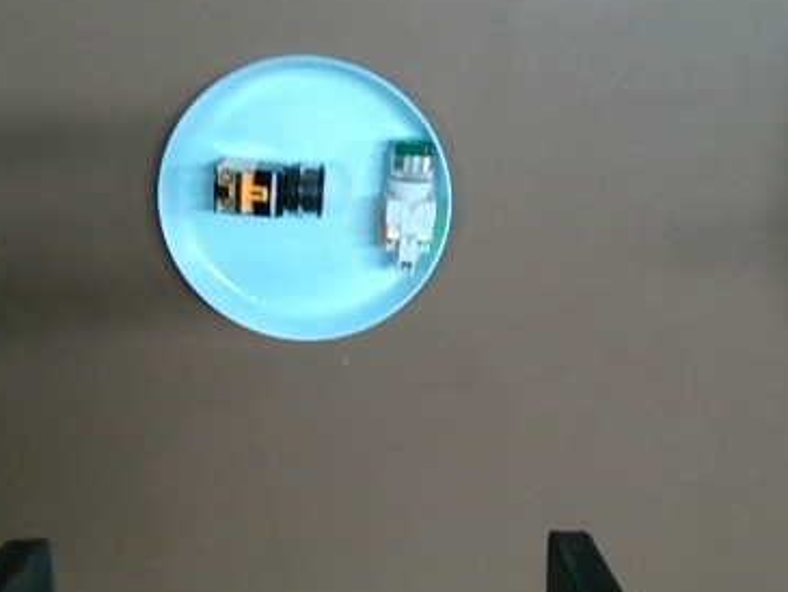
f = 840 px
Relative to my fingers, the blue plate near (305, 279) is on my left.
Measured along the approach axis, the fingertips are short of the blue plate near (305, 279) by 40 centimeters.
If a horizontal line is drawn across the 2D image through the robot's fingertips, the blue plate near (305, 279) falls above it.
